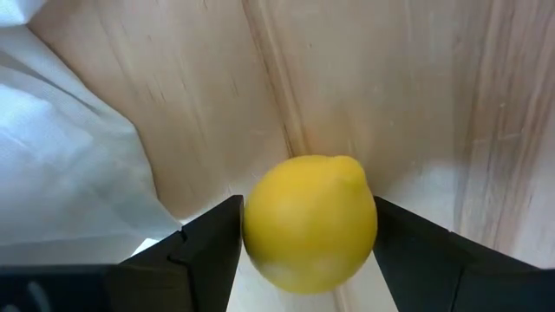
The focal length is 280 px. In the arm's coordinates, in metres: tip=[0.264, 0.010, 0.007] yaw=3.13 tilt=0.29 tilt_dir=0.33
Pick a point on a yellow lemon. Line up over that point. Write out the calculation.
Yellow lemon: at (310, 220)
Spot straight below the gripper: (306, 207)
Offset right in the picture ≈ 0.006 m
Offset up in the picture ≈ 0.015 m (measured in the arm's xy plane; from this camera angle, the point appears below the landing spot)
Picture right, in the arm's axes = (cos(yaw), sin(yaw)) = (cos(3.13), sin(3.13)) = (-1.000, 0.012)
Picture up, in the arm's axes = (-sin(yaw), cos(yaw)) = (-0.012, -1.000)
Move = offset right × picture right + offset up × picture up = 0.006 × (-1.000, 0.012) + 0.015 × (-0.012, -1.000) = (-0.006, -0.015) m
Goal = tip + move = (0.264, 0.010) + (-0.006, -0.015) = (0.258, -0.005) m
Length of the move = √((-0.006)² + (-0.015)²) = 0.016 m
Already lined up (within 0.02 m)? 0.016 < 0.02, so yes
